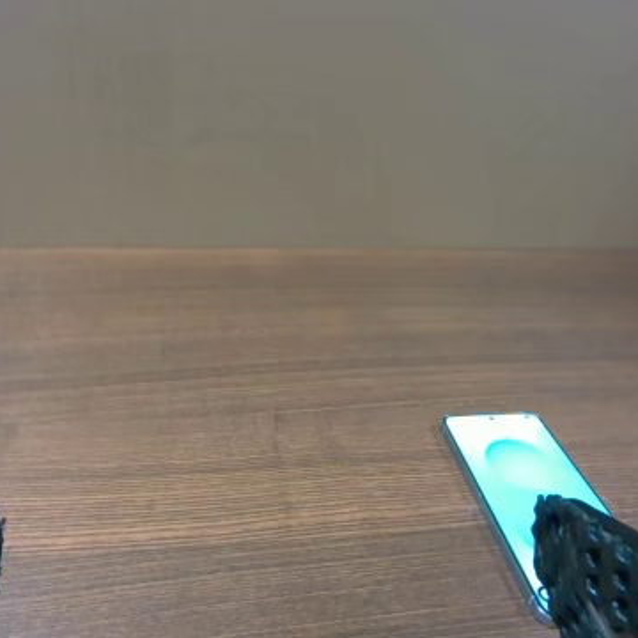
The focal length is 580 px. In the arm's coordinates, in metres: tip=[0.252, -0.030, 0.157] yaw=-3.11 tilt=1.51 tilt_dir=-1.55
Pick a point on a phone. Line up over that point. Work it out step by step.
Phone: pixel (516, 461)
Spot straight below the gripper: below the image
Gap right in the image ≈ 0.160 m
Gap up in the image ≈ 0.201 m
Image right, in the arm's axes = (cos(yaw), sin(yaw)) = (cos(-3.11), sin(-3.11)) = (-1.000, -0.032)
Image up, in the arm's axes = (-sin(yaw), cos(yaw)) = (0.032, -1.000)
Move = gap right × image right + gap up × image up = 0.160 × (-1.000, -0.032) + 0.201 × (0.032, -1.000) = (-0.154, -0.206) m
Target = tip + move = (0.252, -0.030) + (-0.154, -0.206) = (0.098, -0.236) m
Length of the move = √((-0.154)² + (-0.206)²) = 0.257 m
Already lined up (within 0.02 m)? 0.257 ≥ 0.02, so no
